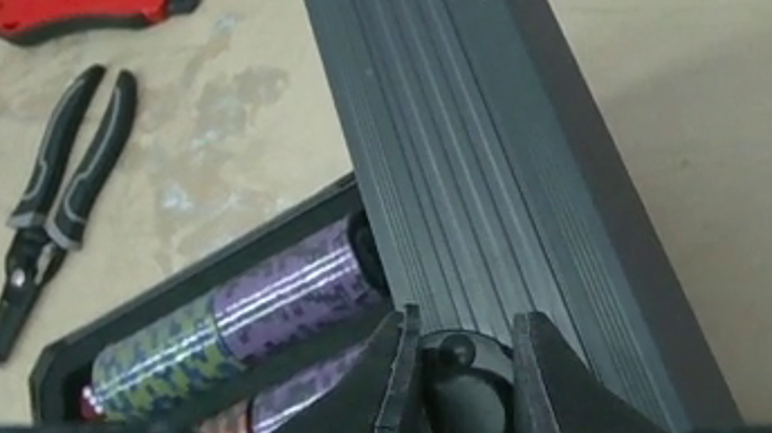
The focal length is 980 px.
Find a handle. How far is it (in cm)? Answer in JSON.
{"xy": [66, 223], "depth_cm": 53.6}
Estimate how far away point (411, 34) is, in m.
0.188
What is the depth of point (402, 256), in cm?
16.5
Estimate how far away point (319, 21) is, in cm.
19.5
